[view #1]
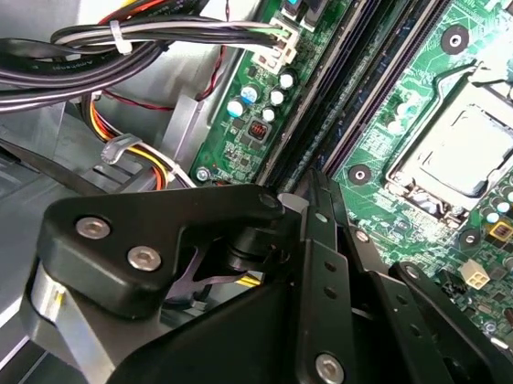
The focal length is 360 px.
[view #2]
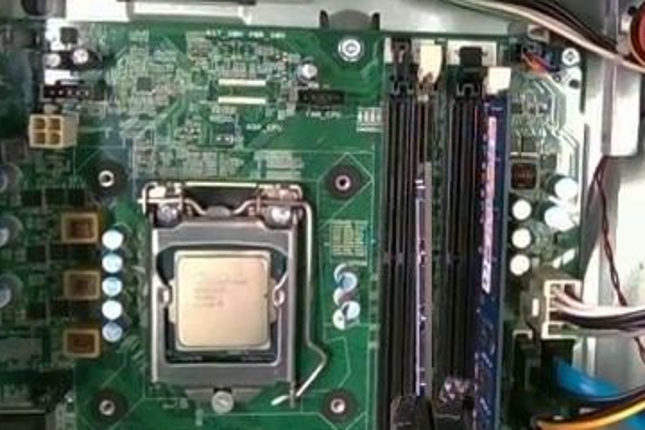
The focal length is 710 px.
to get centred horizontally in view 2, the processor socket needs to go right.
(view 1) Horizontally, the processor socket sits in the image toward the right.
